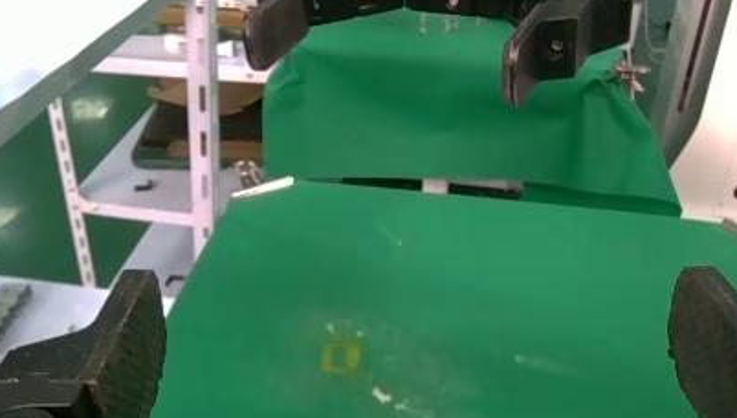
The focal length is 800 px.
Prompt: What's the difference between how far the surface at 411,164 is and how far the surface at 605,244 is from the camera?
A: 15.3 cm B: 29.6 cm C: 57.2 cm
Response: C

Prompt: What's the camera's distance to the surface at 39,217?
A: 229.7 cm B: 82.1 cm C: 384.1 cm D: 137.4 cm
Response: A

Prompt: Tell me the distance between the camera and the surface at 466,292.
A: 76.5 cm B: 43.2 cm
Response: A

Prompt: What's the camera's distance to the surface at 607,351?
A: 70.5 cm B: 166.2 cm C: 108.3 cm
Response: A

Prompt: Tell me the distance between the camera and the surface at 143,197.
A: 169.3 cm B: 355.8 cm C: 80.5 cm D: 748.1 cm
Response: A

Prompt: What depth does the camera see the surface at 175,352 at?
A: 67.5 cm B: 32.4 cm
Response: A

Prompt: Distance from the surface at 143,197 to the surface at 175,352?
A: 57.9 cm B: 107.5 cm
Response: B

